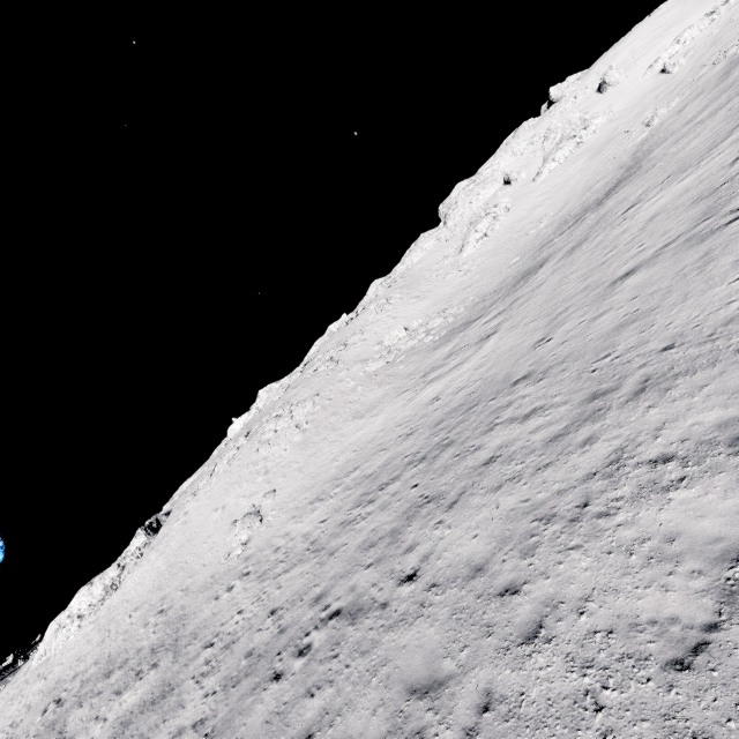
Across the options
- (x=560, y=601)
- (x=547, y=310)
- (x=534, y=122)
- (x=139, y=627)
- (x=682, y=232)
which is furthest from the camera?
(x=534, y=122)

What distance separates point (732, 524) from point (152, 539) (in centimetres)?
4564

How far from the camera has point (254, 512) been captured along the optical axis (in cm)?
2623

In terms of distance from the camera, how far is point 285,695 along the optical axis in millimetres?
9727

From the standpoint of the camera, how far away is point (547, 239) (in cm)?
3394

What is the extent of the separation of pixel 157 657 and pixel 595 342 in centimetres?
2548

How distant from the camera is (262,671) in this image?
11617 millimetres

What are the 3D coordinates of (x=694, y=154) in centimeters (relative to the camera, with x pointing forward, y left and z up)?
(2156, -1897, 1257)

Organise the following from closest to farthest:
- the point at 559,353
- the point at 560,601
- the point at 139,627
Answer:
the point at 560,601
the point at 559,353
the point at 139,627

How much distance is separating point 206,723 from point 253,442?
28115 mm

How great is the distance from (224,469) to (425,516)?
32.5 m

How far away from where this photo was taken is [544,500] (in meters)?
8.63

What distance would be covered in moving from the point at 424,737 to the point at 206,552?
25302 millimetres

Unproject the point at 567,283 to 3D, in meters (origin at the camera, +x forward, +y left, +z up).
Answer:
(19.98, -10.71, 4.65)

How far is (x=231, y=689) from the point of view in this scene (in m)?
12.2

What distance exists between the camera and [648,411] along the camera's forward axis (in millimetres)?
8633

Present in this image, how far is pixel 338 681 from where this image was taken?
8.69 meters

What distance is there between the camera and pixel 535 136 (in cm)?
6159

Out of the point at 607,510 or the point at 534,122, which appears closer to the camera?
the point at 607,510

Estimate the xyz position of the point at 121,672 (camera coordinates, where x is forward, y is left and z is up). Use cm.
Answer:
(2045, 1371, -1678)

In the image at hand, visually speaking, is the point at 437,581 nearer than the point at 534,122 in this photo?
Yes

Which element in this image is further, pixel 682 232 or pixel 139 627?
pixel 139 627

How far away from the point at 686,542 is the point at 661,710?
244 cm
